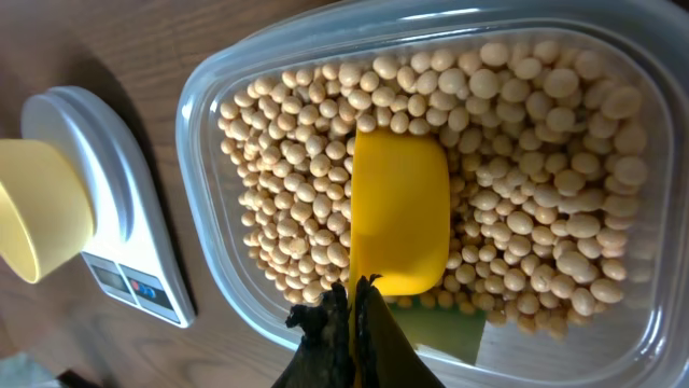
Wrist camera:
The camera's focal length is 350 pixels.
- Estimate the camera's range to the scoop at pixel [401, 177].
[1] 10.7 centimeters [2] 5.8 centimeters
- 1
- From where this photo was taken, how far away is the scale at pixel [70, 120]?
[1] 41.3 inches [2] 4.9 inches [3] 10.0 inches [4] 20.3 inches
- 3
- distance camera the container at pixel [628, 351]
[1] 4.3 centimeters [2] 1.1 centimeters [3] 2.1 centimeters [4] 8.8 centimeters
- 4
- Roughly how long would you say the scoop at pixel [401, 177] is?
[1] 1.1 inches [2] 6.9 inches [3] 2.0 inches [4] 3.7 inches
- 3
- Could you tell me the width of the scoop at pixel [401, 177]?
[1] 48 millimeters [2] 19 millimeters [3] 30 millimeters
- 3
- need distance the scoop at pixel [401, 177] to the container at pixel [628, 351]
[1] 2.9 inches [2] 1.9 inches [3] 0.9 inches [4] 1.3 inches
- 1
